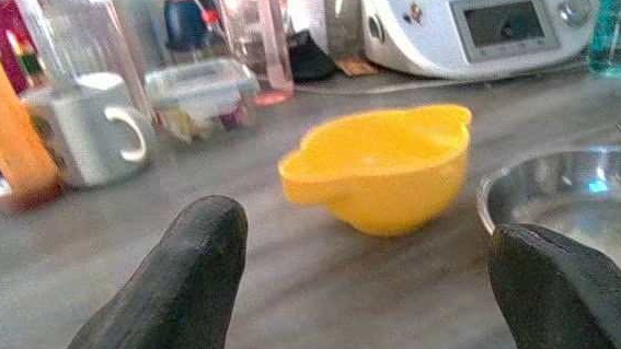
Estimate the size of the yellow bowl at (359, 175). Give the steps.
True size ≈ 10.8 cm
Edges: (283, 183), (466, 165)
Size in pixels = √((466 - 283)² + (183 - 165)²) = 184 px
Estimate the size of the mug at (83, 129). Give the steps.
True size ≈ 8.0 cm
Edges: (48, 148), (131, 106)
Size in pixels = √((131 - 48)² + (148 - 106)²) = 93 px
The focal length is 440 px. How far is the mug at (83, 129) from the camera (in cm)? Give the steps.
Depth = focal length × true size / size in pixels = 440 × 8.0 / 93 = 37.8 cm
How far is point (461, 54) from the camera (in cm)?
51.8
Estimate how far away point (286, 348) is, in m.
0.211
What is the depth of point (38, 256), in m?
0.315
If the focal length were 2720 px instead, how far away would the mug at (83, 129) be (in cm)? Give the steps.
Depth = focal length × true size / size in pixels = 2720 × 8.0 / 93 = 234.0 cm
